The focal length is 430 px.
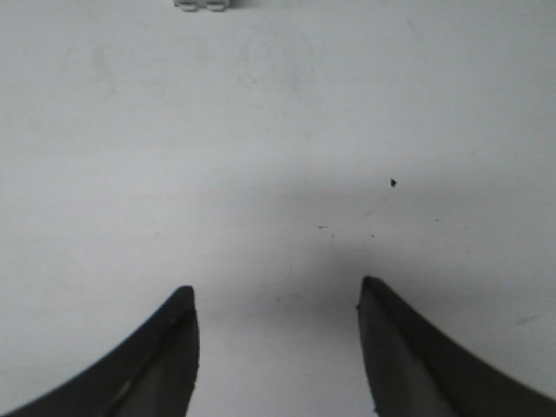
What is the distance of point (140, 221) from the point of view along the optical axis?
0.278m

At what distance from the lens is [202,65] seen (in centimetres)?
28.4

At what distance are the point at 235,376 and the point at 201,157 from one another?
14.6 cm

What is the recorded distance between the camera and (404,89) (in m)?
0.301

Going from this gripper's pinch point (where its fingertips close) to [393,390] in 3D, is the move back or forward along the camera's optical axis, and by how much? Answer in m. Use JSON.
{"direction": "back", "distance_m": 0.026}

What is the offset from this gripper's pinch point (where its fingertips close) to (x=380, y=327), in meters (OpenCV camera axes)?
(0.021, -0.003, -0.020)

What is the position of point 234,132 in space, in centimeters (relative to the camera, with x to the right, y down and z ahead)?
(-2.7, -4.4, 28.5)

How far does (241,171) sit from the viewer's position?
0.286m

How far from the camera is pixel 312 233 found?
291 mm

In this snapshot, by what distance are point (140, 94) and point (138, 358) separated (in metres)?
0.231

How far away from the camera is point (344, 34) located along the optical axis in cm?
29.6

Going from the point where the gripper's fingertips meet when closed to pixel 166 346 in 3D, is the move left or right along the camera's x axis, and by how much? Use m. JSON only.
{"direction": "left", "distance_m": 0.025}

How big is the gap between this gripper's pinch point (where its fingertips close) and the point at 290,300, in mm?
176

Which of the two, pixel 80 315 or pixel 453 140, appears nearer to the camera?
pixel 80 315

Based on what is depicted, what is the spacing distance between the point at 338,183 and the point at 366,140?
0.036 metres

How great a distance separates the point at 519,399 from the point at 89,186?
0.264m

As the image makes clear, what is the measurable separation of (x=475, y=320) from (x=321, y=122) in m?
0.176

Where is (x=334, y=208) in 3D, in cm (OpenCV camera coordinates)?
(4.0, 0.7, 29.3)

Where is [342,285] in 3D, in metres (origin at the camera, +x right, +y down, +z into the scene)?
(0.046, 0.059, 0.293)

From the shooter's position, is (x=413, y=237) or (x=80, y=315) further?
(x=413, y=237)

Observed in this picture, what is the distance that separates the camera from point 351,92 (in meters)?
0.296

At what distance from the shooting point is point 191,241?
0.281 metres

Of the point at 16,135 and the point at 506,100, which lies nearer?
the point at 16,135

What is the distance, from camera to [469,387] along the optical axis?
6.6 centimetres

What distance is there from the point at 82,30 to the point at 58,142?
0.073 meters
